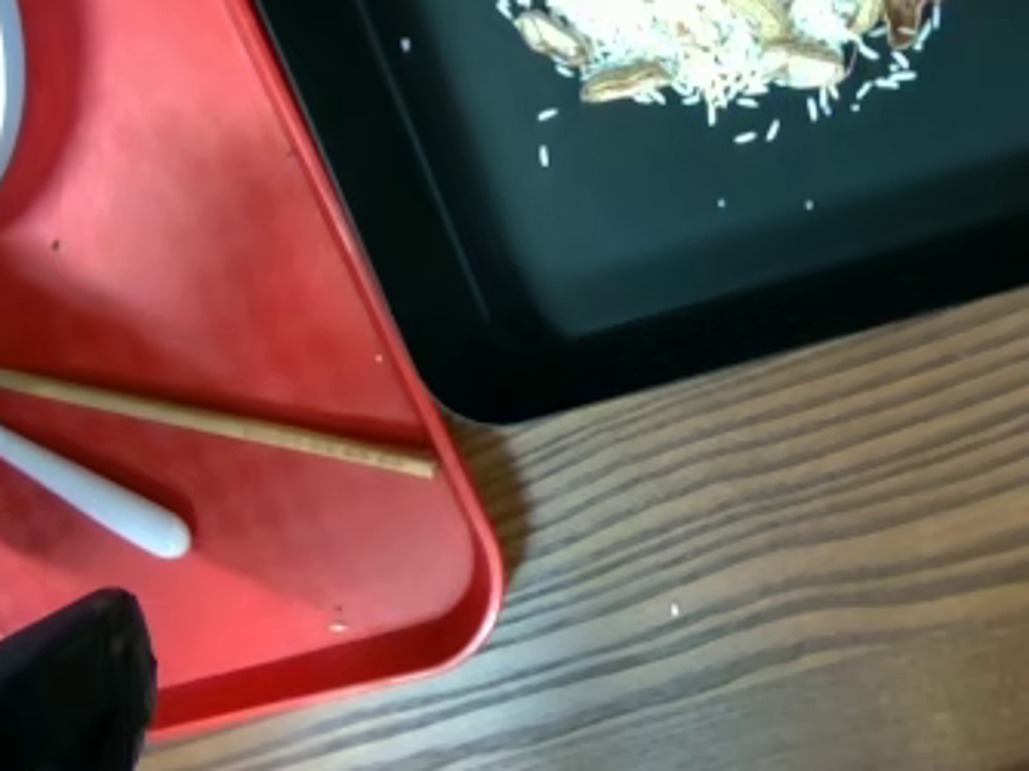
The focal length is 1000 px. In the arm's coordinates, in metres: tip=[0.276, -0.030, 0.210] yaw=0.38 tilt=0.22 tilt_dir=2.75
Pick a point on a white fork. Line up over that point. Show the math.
White fork: pixel (93, 494)
Spot straight below the gripper: (746, 197)
Offset right in the image ~ -0.239 m
Offset up in the image ~ -0.123 m
Image right, in the arm's axes = (cos(yaw), sin(yaw)) = (cos(0.38), sin(0.38)) = (0.929, 0.371)
Image up, in the arm's axes = (-sin(yaw), cos(yaw)) = (-0.371, 0.929)
Move = offset right * image right + offset up * image up = -0.239 * (0.929, 0.371) + (-0.123) * (-0.371, 0.929) = (-0.176, -0.203) m
New position = tip + move = (0.276, -0.030) + (-0.176, -0.203) = (0.100, -0.233) m
Length of the move = sqrt((-0.176)**2 + (-0.203)**2) = 0.269 m
Lined up to begin with (within 0.02 m)? 0.269 >= 0.02, so no
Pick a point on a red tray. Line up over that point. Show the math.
Red tray: pixel (155, 272)
Spot straight below the gripper: (746, 197)
Offset right in the image ~ -0.204 m
Offset up in the image ~ -0.036 m
Image right, in the arm's axes = (cos(yaw), sin(yaw)) = (cos(0.38), sin(0.38)) = (0.929, 0.371)
Image up, in the arm's axes = (-sin(yaw), cos(yaw)) = (-0.371, 0.929)
Move = offset right * image right + offset up * image up = -0.204 * (0.929, 0.371) + (-0.036) * (-0.371, 0.929) = (-0.176, -0.109) m
New position = tip + move = (0.276, -0.030) + (-0.176, -0.109) = (0.100, -0.139) m
Length of the move = sqrt((-0.176)**2 + (-0.109)**2) = 0.207 m
Lined up to begin with (within 0.02 m)? 0.207 >= 0.02, so no
